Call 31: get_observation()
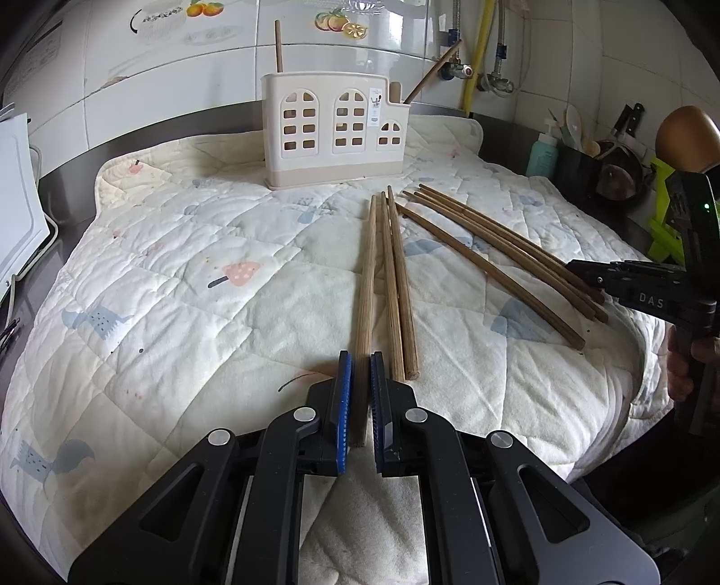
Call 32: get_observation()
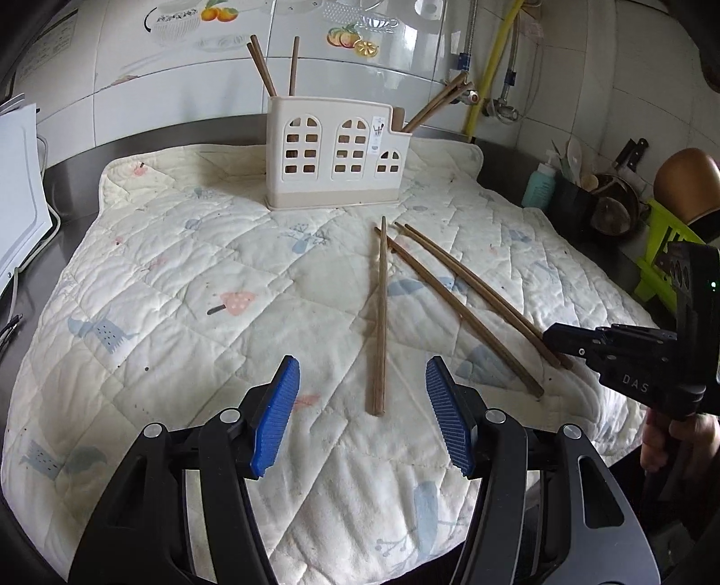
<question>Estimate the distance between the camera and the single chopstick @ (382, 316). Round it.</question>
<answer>About 20 cm</answer>
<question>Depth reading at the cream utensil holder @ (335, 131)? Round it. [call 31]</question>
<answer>About 29 cm</answer>
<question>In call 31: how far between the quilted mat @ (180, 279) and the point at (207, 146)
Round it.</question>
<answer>About 31 cm</answer>
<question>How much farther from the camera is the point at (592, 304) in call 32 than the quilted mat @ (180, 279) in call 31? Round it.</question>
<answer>9 cm</answer>
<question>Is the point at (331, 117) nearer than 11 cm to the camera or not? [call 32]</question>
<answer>No</answer>
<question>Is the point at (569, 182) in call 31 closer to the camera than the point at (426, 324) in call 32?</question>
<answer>No</answer>
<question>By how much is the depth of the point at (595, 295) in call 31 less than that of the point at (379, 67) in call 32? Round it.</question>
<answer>23 cm</answer>
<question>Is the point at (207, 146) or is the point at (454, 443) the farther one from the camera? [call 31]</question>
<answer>The point at (207, 146)</answer>
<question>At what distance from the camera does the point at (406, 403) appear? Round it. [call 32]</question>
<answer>About 15 cm</answer>
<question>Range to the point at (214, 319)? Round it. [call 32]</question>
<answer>About 18 cm</answer>
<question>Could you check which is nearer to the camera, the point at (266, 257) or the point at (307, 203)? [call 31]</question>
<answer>The point at (266, 257)</answer>
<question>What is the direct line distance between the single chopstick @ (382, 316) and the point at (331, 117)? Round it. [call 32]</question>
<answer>About 24 cm</answer>
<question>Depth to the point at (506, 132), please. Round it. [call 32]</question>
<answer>About 58 cm</answer>
